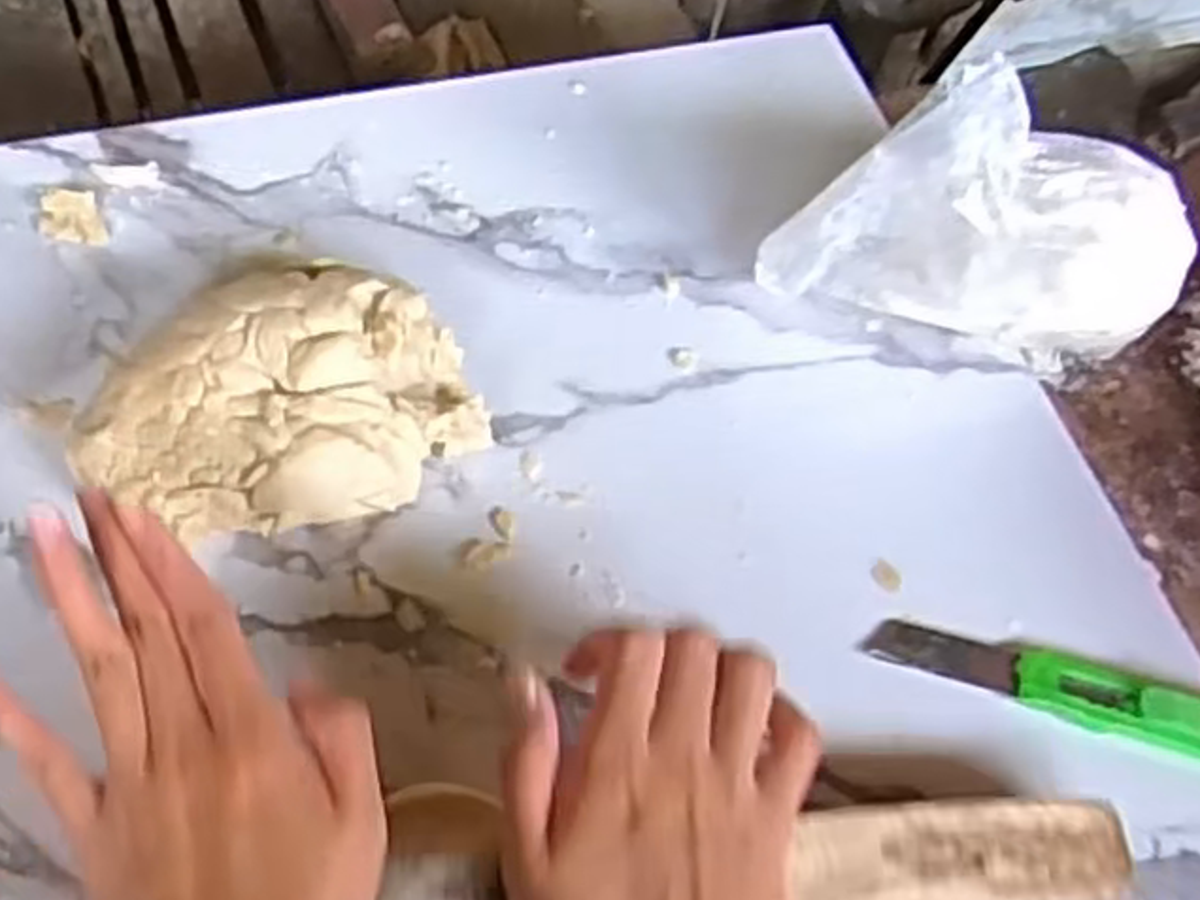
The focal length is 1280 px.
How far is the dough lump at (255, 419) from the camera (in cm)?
45.9
